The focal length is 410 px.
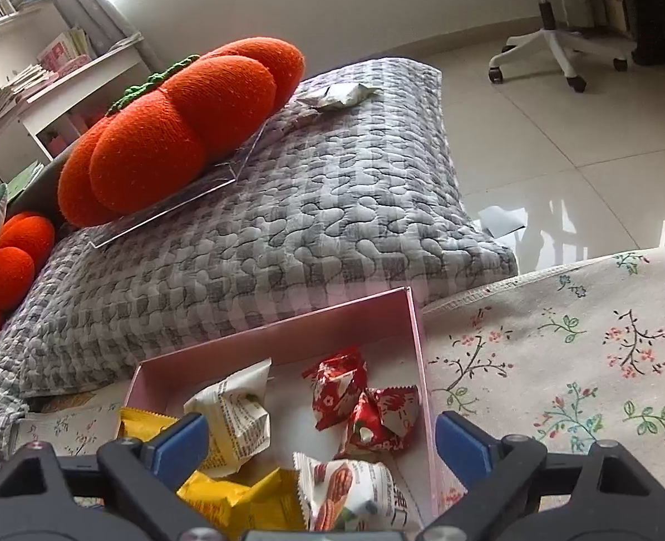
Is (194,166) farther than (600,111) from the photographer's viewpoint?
No

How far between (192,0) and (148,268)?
1.883 meters

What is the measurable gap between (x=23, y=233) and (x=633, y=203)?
3.995 feet

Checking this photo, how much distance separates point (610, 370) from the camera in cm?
21.4

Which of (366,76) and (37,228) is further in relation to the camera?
(37,228)

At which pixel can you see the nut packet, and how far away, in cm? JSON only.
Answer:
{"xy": [348, 492], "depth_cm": 17.5}

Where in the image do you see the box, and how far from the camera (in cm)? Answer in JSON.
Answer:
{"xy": [417, 334], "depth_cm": 24.1}

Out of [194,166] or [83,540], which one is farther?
[194,166]

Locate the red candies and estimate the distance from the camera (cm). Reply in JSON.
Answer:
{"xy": [364, 406], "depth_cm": 22.9}

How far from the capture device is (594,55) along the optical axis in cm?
126.5

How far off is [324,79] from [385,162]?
0.334 meters

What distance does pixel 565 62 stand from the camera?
1113 millimetres

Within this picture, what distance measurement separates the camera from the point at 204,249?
0.369 metres

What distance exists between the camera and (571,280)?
270mm

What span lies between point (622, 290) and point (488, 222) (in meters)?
0.614

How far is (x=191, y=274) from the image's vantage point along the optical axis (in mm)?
359

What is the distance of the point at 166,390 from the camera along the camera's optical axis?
13.72 inches

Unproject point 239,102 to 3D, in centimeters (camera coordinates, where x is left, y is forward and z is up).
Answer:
(9.3, 39.6, 17.5)

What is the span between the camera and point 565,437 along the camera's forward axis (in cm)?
19.8

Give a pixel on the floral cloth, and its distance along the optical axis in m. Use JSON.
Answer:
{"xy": [604, 361], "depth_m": 0.220}

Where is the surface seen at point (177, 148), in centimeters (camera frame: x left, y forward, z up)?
(15.1, 38.0, 12.5)
